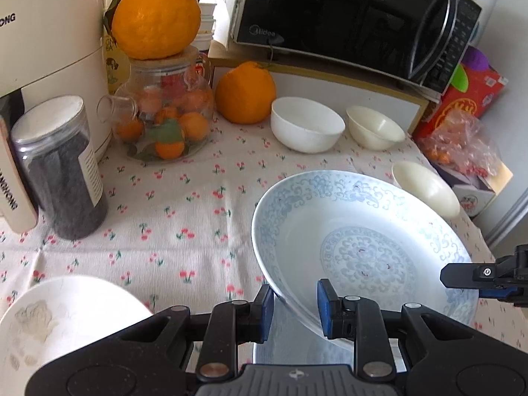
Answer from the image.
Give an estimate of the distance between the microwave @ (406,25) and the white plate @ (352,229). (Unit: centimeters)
approx 42.6 centimetres
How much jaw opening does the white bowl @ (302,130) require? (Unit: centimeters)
About 10.1 centimetres, judging by the image.
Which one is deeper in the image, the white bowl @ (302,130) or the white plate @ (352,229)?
The white bowl is further away.
